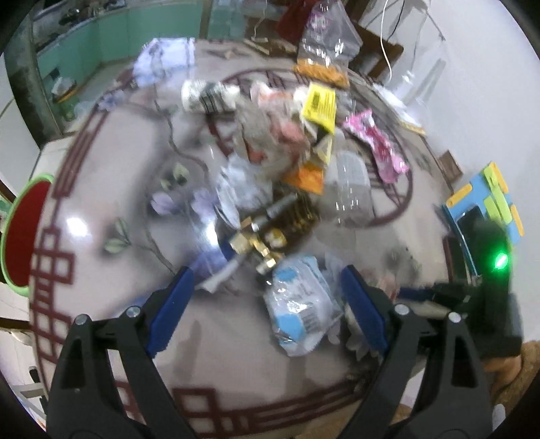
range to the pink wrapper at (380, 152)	31.4 cm
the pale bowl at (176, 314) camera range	not in frame
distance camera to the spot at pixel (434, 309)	12.3 cm
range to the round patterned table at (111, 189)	19.8 cm
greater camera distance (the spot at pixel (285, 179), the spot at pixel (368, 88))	the spot at pixel (368, 88)
